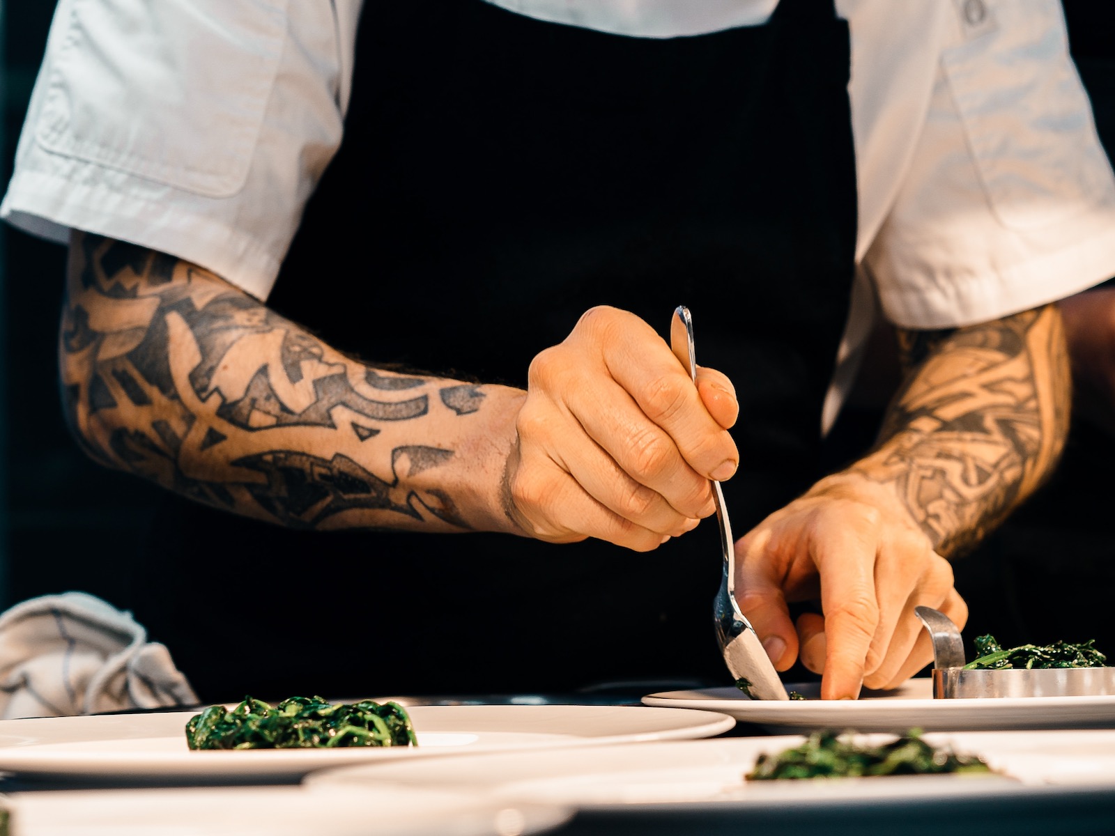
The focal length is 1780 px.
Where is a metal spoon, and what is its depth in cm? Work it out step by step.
Location: (727, 607)
Edge pixels: (677, 309), (754, 697)
Span in pixels = √((754 - 677)² + (697 - 309)²) = 396 px
Actual span ≈ 18.5 cm
Depth = focal length · actual span / span in pixels = 1780 · 18.5 / 396 = 83.2 cm
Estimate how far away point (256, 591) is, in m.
1.112
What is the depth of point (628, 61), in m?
1.130
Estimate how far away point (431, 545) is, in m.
1.098
